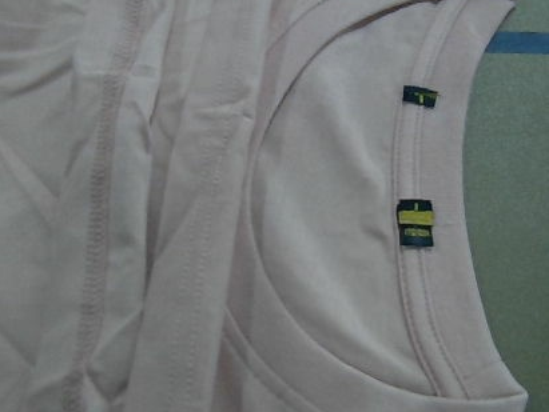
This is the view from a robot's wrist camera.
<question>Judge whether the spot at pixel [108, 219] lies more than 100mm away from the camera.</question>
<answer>yes</answer>
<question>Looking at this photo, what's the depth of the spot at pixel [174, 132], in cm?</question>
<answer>approx. 22.8cm</answer>
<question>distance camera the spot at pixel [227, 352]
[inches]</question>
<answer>approx. 7.7in</answer>
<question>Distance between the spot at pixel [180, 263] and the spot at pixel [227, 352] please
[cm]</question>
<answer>approx. 3.4cm</answer>
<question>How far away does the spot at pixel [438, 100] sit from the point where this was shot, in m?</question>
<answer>approx. 0.226m</answer>
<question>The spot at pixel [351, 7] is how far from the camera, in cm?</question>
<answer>approx. 24.6cm</answer>
